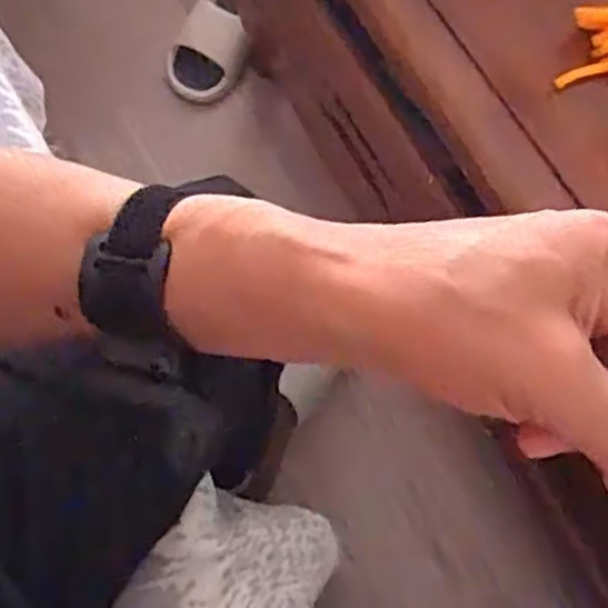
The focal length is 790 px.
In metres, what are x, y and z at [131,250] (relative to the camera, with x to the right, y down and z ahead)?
(-0.065, -0.020, 0.295)

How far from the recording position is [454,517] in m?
0.968

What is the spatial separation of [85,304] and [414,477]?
73.2 centimetres

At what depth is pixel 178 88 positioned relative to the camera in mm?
1095

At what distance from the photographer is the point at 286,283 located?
0.275 meters

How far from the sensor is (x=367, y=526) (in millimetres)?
995

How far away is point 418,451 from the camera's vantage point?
3.210 feet

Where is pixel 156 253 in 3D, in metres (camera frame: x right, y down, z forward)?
(-0.055, -0.019, 0.291)

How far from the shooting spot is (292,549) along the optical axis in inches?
24.44

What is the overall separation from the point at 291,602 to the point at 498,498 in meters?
0.408

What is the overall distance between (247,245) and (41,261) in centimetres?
8.9

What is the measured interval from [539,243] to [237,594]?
0.394m

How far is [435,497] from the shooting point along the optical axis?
0.975 m

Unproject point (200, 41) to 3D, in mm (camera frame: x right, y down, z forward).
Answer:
(-147, -371, 1077)

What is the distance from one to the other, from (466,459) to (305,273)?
739mm

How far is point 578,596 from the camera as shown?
90.7 cm

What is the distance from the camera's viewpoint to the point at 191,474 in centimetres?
55.7
